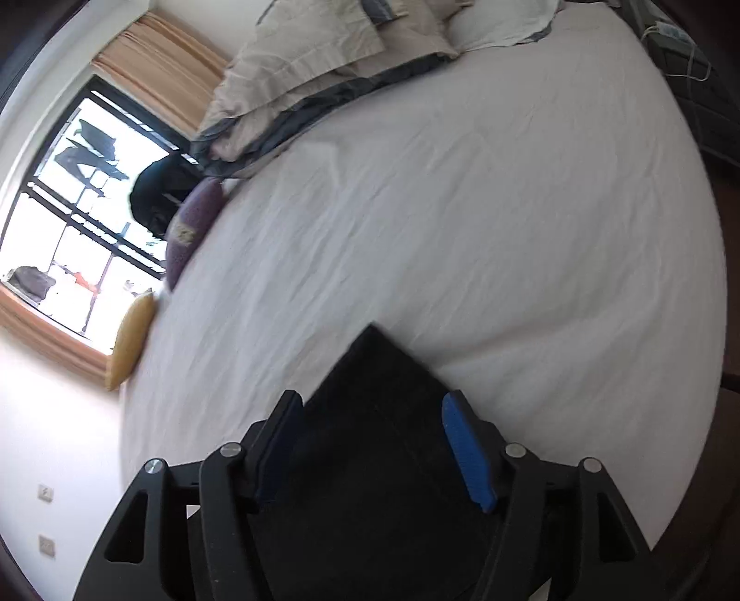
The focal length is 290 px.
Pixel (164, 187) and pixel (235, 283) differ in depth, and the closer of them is pixel (235, 283).
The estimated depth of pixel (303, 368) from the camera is 0.237 metres.
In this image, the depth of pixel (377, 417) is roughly 0.163 metres.
